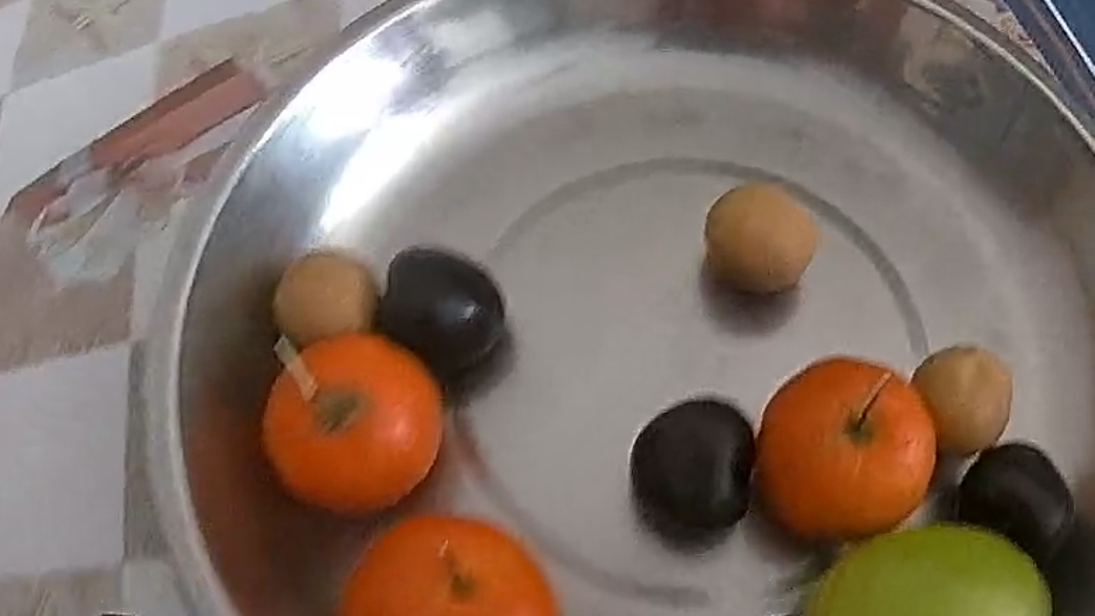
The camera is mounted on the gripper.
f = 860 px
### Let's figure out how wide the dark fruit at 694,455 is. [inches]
1.0 inches

